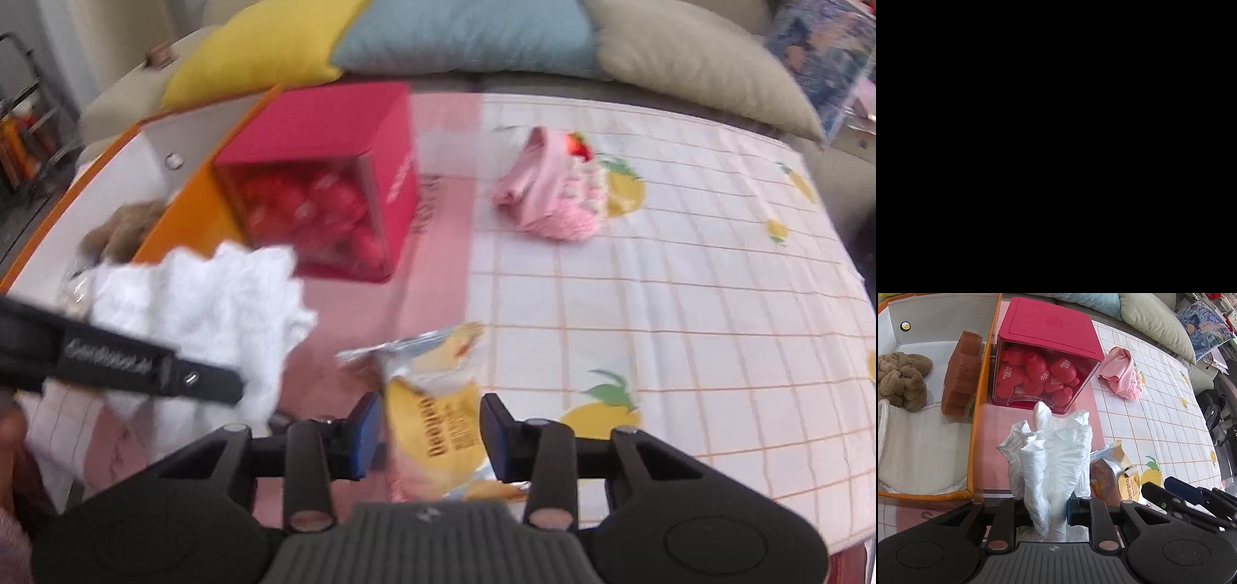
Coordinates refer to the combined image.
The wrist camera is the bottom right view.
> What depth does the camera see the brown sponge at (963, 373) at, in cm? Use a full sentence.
Seen from the camera, the brown sponge at (963, 373) lies at a depth of 17.4 centimeters.
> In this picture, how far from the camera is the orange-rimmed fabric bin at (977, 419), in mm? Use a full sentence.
The camera is separated from the orange-rimmed fabric bin at (977, 419) by 125 millimeters.
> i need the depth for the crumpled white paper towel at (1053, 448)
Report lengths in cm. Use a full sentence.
Measured from the camera, the crumpled white paper towel at (1053, 448) is 10.7 centimeters away.
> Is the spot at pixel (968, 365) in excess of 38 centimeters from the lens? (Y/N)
N
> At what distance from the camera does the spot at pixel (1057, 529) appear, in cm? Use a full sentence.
The depth of the spot at pixel (1057, 529) is 10.0 centimeters.
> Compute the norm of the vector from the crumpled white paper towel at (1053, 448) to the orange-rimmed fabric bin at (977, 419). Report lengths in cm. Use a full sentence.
The estimated distance from the orange-rimmed fabric bin at (977, 419) to the crumpled white paper towel at (1053, 448) is 6.0 centimeters.
